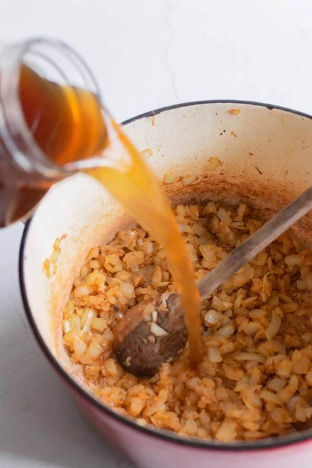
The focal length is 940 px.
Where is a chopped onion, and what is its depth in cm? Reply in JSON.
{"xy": [273, 326], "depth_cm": 60.3}
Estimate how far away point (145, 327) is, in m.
0.577
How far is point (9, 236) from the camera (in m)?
0.671
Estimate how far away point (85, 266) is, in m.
0.631
